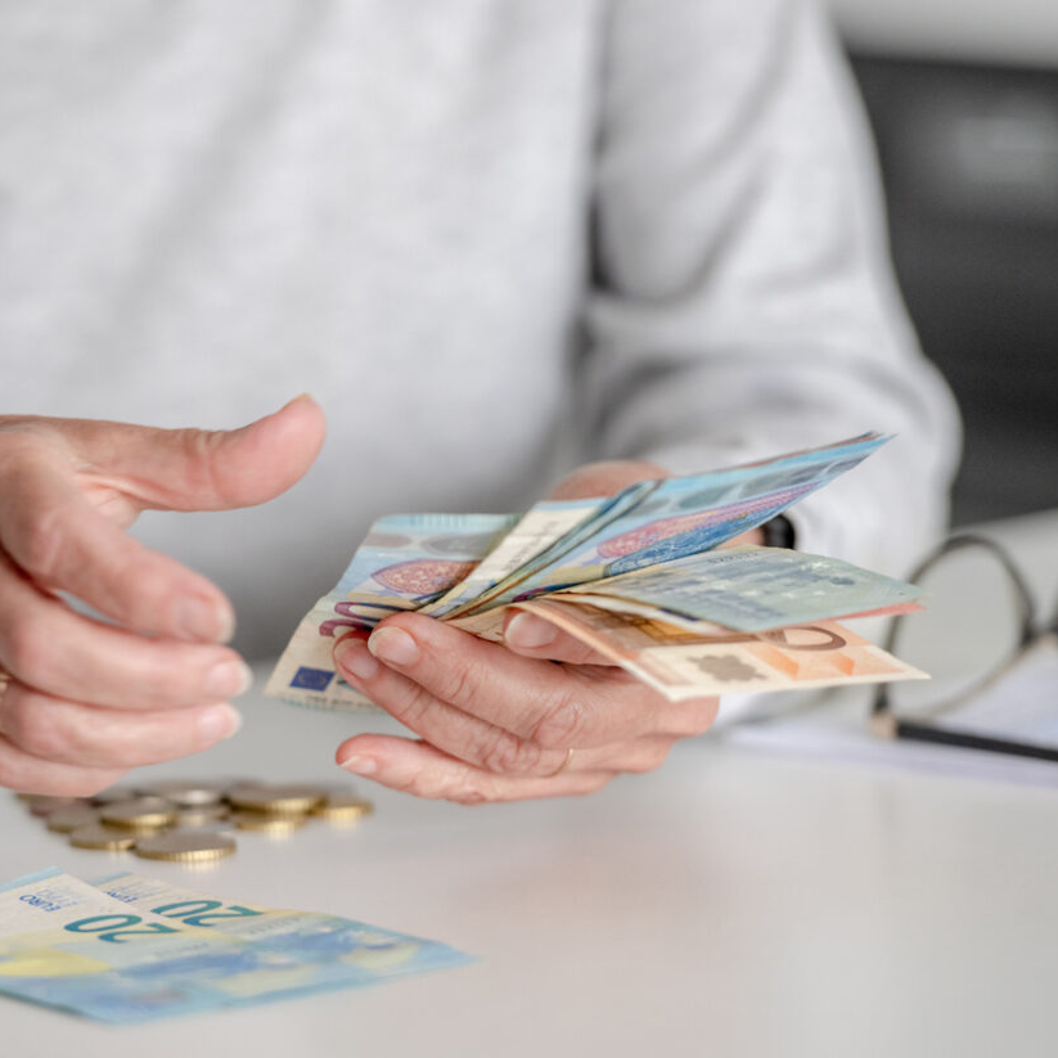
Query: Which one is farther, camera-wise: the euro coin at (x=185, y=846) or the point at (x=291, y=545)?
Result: the point at (x=291, y=545)
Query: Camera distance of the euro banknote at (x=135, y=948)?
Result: 43.4 cm
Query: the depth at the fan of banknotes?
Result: 47.2 cm
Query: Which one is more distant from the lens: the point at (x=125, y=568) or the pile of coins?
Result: the pile of coins
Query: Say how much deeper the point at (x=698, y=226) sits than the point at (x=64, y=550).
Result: 34.9 cm
